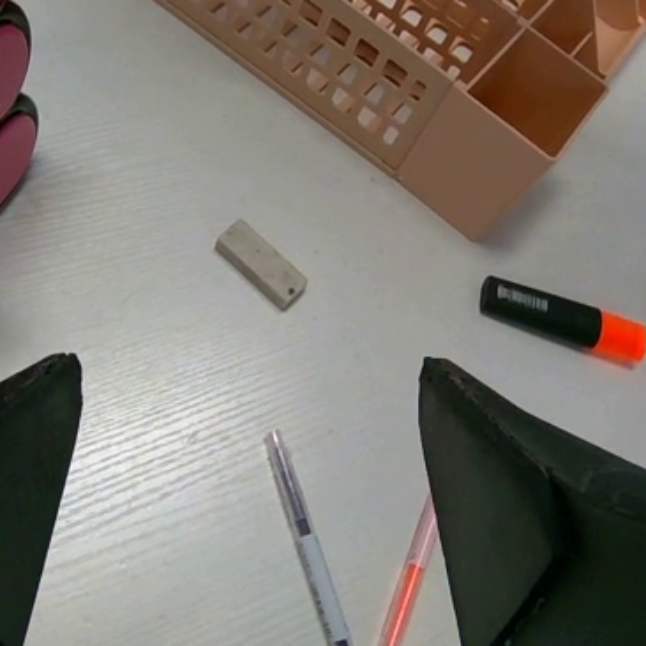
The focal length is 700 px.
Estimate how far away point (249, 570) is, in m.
0.326
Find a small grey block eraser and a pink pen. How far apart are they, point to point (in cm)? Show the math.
Small grey block eraser: at (242, 247), depth ≈ 39.1 cm
Pink pen: at (422, 542), depth ≈ 34.7 cm
Gap in the image plane ≈ 17.7 cm
Depth gap = 39.1 − 34.7 = 4.4 cm
Distance = √(gap in the image plane² + depth gap²) = √(17.7² + 4.4²) = 18.2 cm
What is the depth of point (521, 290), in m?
0.419
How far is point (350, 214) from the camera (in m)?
0.432
